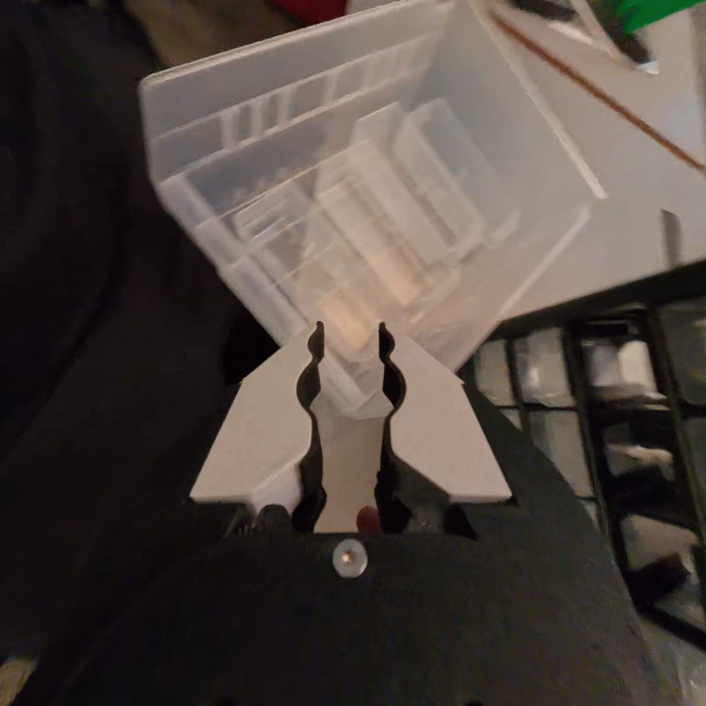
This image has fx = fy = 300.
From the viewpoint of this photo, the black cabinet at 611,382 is 7.4 inches away.
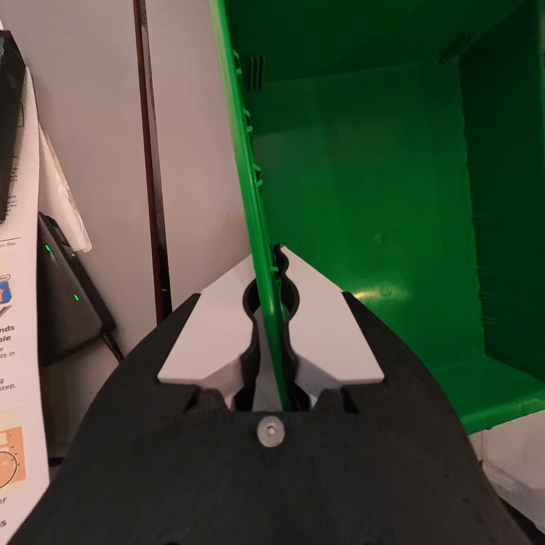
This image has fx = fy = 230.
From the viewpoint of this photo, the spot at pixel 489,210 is 7.4 inches away.
